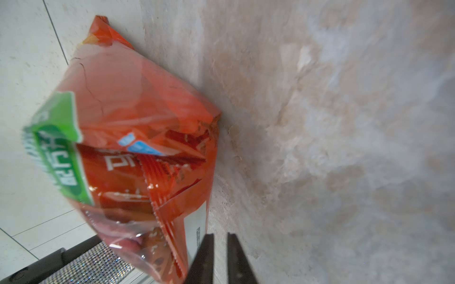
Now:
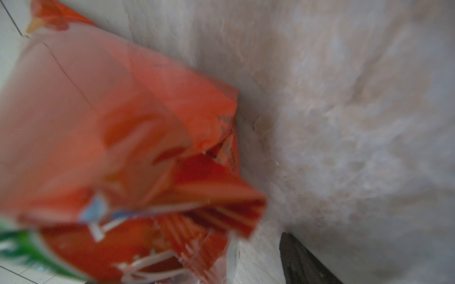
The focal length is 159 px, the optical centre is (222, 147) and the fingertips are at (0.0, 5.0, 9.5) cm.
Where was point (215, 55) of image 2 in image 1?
[207, 79]
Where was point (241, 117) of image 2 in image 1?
[221, 124]
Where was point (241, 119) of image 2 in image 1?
[221, 125]
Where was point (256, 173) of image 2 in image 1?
[228, 165]
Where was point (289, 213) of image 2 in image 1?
[247, 195]
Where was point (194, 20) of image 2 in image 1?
[196, 53]
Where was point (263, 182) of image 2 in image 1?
[232, 172]
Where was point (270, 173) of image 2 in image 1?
[236, 165]
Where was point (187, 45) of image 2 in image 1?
[189, 66]
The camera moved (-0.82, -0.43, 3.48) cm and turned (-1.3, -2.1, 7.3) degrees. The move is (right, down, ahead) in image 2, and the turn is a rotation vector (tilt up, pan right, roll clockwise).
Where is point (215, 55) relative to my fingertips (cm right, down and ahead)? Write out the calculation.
In image 1: (207, 79)
Lens distortion: small
Corrected for the turn = (207, 79) rotated by (1.3, 2.1, -7.3) degrees = (204, 77)
Disparity in y = 77 - 55 = 22 px
Pixels from centre = 77 - 147 = -70 px
Depth = (focal length × move down - pixels from centre × move ahead) / disparity = (159 × (-0.43) - (-70) × 3.48) / 22 = (-68.37 - (-243.6)) / 22 = 175.23 / 22 = 8.0 cm
Right of the camera ≈ -0.4 cm
Down from the camera ≈ -4.3 cm
Offset = (right, down, depth) - fingertips = (-0.4, -4.3, 8.0) - (0.0, 5.0, 9.5) = (-0.4, -9.3, -1.5) cm
Is that point where the fingertips would close? no
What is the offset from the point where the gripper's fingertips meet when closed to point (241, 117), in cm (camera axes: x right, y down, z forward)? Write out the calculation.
In image 1: (221, 124)
Lens distortion: small
Corrected for the turn = (221, 124) rotated by (1.3, 2.1, -7.3) degrees = (224, 120)
Disparity in x = 224 - 241 = -17 px
Pixels from centre = 224 - 222 = 2 px
Depth = (focal length × move right - pixels from centre × move ahead) / disparity = (159 × (-0.82) - 2 × 3.48) / (-17) = (-130.38 - 6.96) / (-17) = -137.34 / (-17) = 8.1 cm
Right of the camera = (x - centre x) × depth / focal length = (241 - 222) × 8.1 / 159 = 1.0 cm
Down from the camera = (y - centre y) × depth / focal length = (117 - 147) × 8.1 / 159 = -1.5 cm
Offset = (right, down, depth) - fingertips = (1.0, -1.5, 8.1) - (0.0, 5.0, 9.5) = (1.0, -6.5, -1.4) cm
Is that point where the fingertips would close? no
